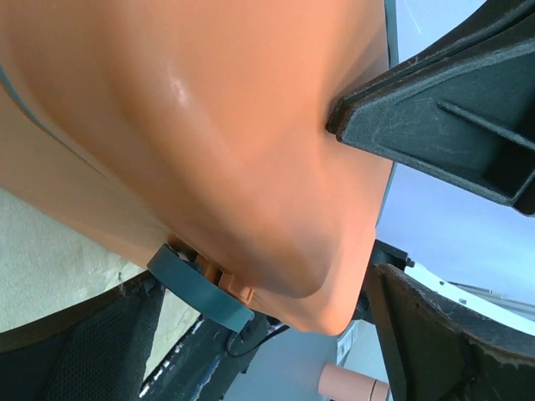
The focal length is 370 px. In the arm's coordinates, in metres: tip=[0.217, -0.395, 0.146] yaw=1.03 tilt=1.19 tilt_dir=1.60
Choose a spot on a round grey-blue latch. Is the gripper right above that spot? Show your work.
Round grey-blue latch: pixel (182, 279)
Where the gripper would land: (71, 226)
Error right in the picture ≈ -0.034 m (as if seen from straight overhead; perspective puts the point's pixel right of the landing spot)
Error up in the picture ≈ 0.010 m (as if seen from straight overhead; perspective puts the point's pixel below the landing spot)
Picture right, in the arm's axes = (cos(yaw), sin(yaw)) = (cos(1.03), sin(1.03)) = (0.515, 0.857)
Picture up, in the arm's axes = (-sin(yaw), cos(yaw)) = (-0.857, 0.515)
Move = error right × picture right + error up × picture up = -0.034 × (0.515, 0.857) + 0.010 × (-0.857, 0.515) = (-0.026, -0.024) m
Target = tip + move = (0.217, -0.395) + (-0.026, -0.024) = (0.191, -0.419) m
Distance to move = √((-0.026)² + (-0.024)²) = 0.035 m
Lined up (within 0.02 m)? 0.035 ≥ 0.02, so no
